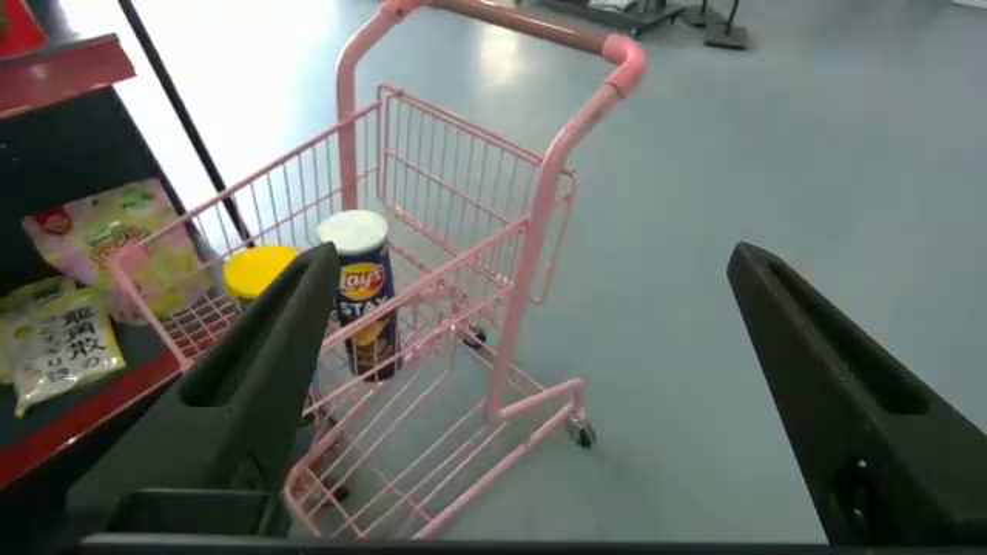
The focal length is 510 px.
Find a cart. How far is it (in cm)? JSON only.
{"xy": [423, 432], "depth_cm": 110.1}
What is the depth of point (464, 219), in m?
1.575
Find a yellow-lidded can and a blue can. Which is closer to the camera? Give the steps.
Yellow-lidded can: pixel (252, 270), depth ≈ 44.7 cm
Blue can: pixel (355, 228), depth ≈ 49.7 cm
Depths: 44.7 < 49.7
Closer: yellow-lidded can
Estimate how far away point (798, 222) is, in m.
1.584
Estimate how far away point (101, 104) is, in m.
0.786
